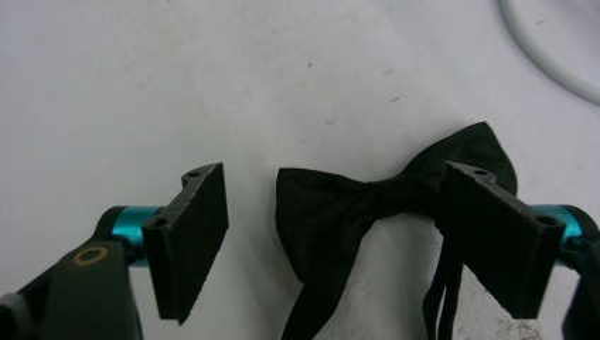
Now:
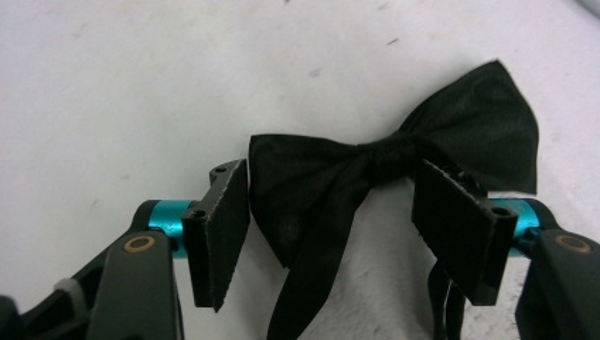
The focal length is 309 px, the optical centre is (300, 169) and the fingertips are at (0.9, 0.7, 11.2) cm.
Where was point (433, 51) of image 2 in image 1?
[428, 109]
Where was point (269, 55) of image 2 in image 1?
[293, 107]
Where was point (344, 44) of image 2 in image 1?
[355, 100]
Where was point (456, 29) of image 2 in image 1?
[446, 91]
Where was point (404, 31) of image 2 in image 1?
[403, 92]
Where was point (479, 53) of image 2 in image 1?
[465, 110]
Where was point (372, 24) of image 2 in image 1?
[378, 86]
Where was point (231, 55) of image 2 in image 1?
[263, 106]
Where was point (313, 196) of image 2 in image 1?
[328, 222]
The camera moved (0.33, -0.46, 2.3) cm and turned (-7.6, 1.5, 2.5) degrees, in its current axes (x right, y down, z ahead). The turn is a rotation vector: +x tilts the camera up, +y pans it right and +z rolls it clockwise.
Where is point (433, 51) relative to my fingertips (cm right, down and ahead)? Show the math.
Match in image 1: (428, 109)
Lens distortion: small
Without the rotation = (428, 109) rotated by (7.6, -1.5, -2.5) degrees = (419, 60)
Parallax in x = 419 − 433 = -14 px
Pixels from centre = 419 − 300 = 119 px
Depth = (focal length × move right − pixels from centre × move ahead) ÷ parallax = (309 × 0.33 − 119 × 2.3) ÷ (-14) = (101.97 − 273.7) ÷ (-14) = -171.73 ÷ (-14) = 12.3 cm
Right of the camera = (x − centre x) × depth ÷ focal length = (433 − 300) × 12.3 ÷ 309 = 5.3 cm
Down from the camera = (y − centre y) × depth ÷ focal length = (51 − 169) × 12.3 ÷ 309 = -4.7 cm
From the fingertips = (right, down, depth) − fingertips = (5.3, -4.7, 12.3) − (0.9, 0.7, 11.2) = (4.4, -5.4, 1.1) cm
Is that point where the fingertips would close? no
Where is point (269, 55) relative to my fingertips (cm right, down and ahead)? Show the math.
Match in image 1: (293, 107)
Lens distortion: small
Without the rotation = (293, 107) rotated by (7.6, -1.5, -2.5) degrees = (281, 63)
Parallax in x = 281 − 269 = 12 px
Pixels from centre = 281 − 300 = -19 px
Depth = (focal length × move right − pixels from centre × move ahead) ÷ parallax = (309 × 0.33 − (-19) × 2.3) ÷ 12 = (101.97 − (-43.7)) ÷ 12 = 145.67 ÷ 12 = 12.1 cm
Right of the camera = (x − centre x) × depth ÷ focal length = (269 − 300) × 12.1 ÷ 309 = -1.2 cm
Down from the camera = (y − centre y) × depth ÷ focal length = (55 − 169) × 12.1 ÷ 309 = -4.5 cm
From the fingertips = (right, down, depth) − fingertips = (-1.2, -4.5, 12.1) − (0.9, 0.7, 11.2) = (-2.1, -5.2, 0.9) cm
Is that point where the fingertips would close? no
